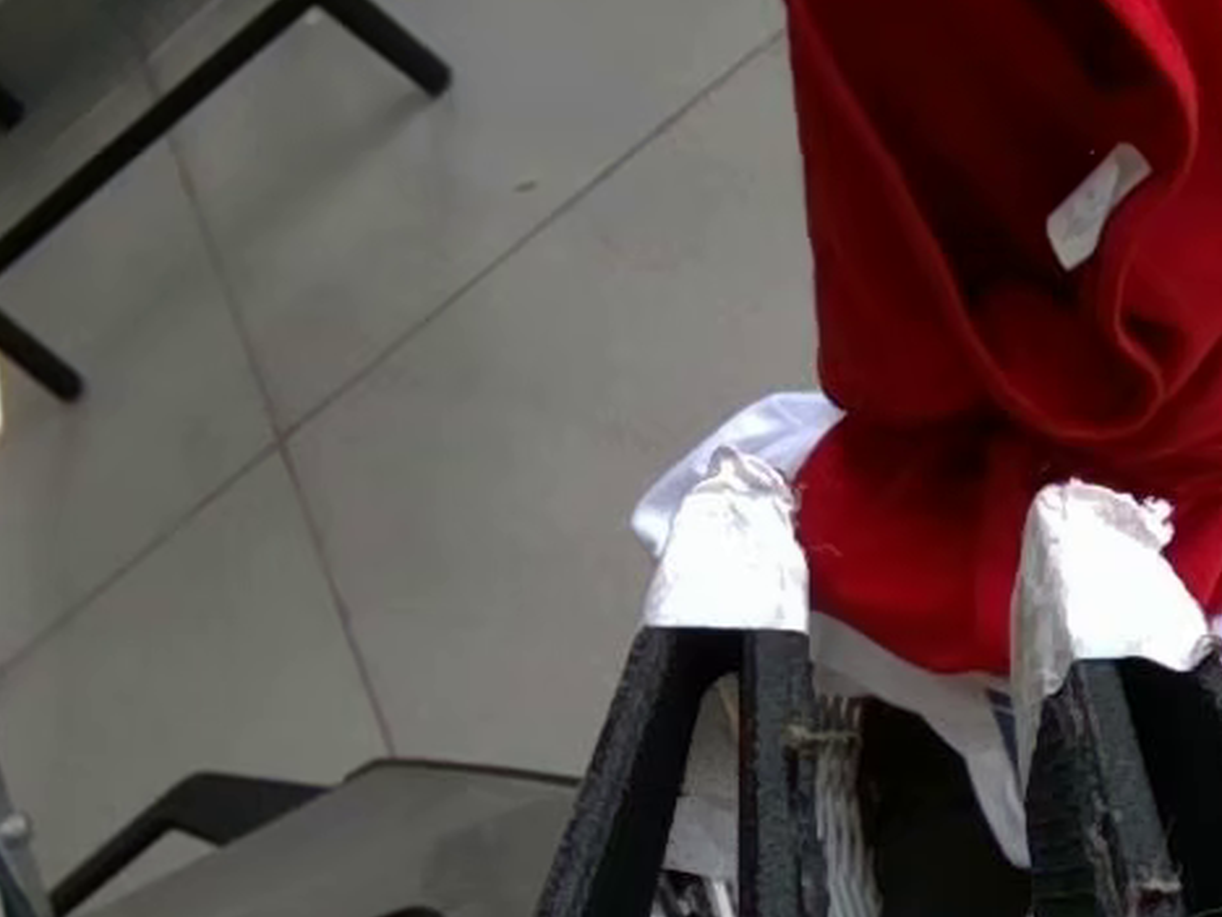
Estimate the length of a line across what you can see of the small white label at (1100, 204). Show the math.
True size: about 3.2 cm
Opposite edges: (1052, 252), (1145, 160)
Apparent size = sqrt((1145 - 1052)^2 + (252 - 160)^2) = 131 px
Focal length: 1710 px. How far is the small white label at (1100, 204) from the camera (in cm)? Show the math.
Distance from the camera = focal length * true size / apparent size = 1710 * 3.2 / 131 = 41.8 cm
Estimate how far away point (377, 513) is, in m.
1.194
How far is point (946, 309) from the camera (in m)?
0.431
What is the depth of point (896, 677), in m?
0.553
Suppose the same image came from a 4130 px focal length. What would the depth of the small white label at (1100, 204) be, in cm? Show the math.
Distance from the camera = focal length * true size / apparent size = 4130 * 3.2 / 131 = 100.9 cm
